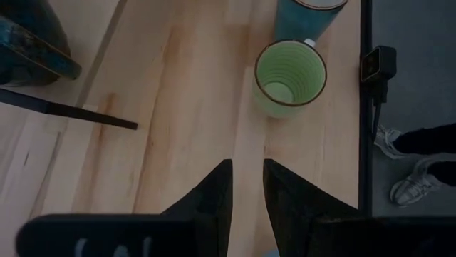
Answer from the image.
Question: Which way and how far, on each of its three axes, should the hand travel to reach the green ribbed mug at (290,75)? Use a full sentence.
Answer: The arm brings its fingertips to the green ribbed mug at (290,75) by translating the gripper 79 millimeters to the right, 16 millimeters up and 254 millimeters forward.

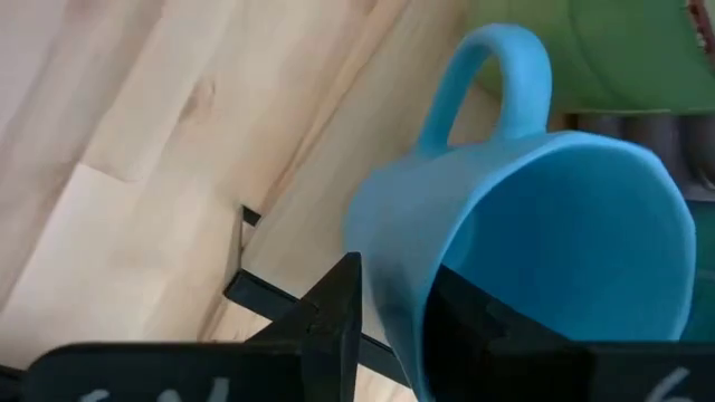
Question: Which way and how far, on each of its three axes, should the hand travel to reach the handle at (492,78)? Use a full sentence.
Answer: The arm brings its fingertips to the handle at (492,78) by translating the gripper 55 millimeters to the right, 51 millimeters up and 86 millimeters forward.

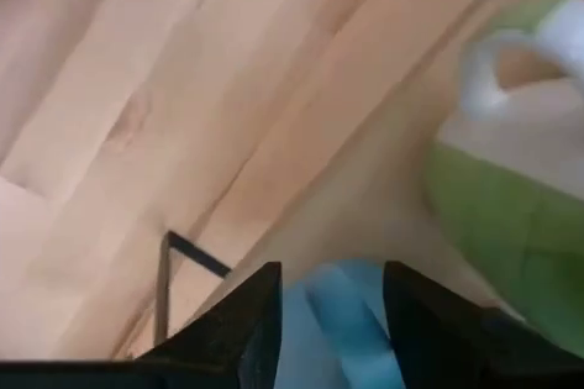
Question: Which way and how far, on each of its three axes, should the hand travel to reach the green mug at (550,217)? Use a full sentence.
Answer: The arm brings its fingertips to the green mug at (550,217) by translating the gripper 54 millimeters to the right, 18 millimeters up and 2 millimeters back.

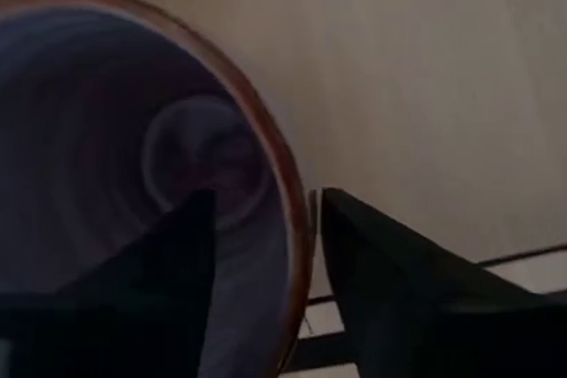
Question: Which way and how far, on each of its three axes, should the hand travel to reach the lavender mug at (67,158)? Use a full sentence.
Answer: The arm brings its fingertips to the lavender mug at (67,158) by translating the gripper 58 millimeters to the left, 5 millimeters up and 21 millimeters forward.

